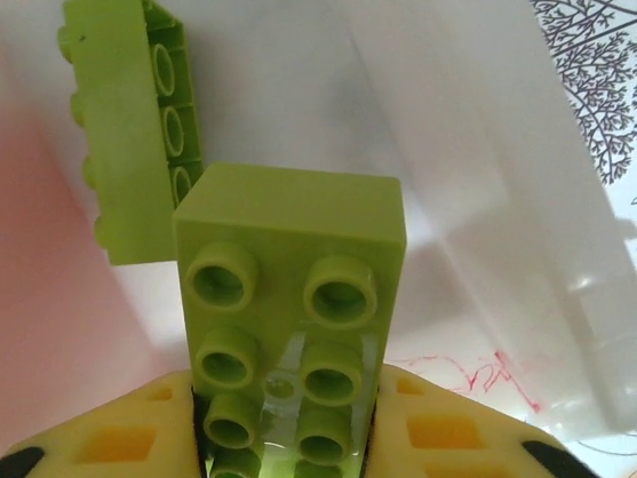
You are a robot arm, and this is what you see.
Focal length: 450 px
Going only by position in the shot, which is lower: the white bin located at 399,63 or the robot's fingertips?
the robot's fingertips

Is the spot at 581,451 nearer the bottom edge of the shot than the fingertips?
yes

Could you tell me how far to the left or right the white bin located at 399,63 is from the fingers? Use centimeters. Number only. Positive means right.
+3.5

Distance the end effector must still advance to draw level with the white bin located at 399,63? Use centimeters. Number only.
6.4

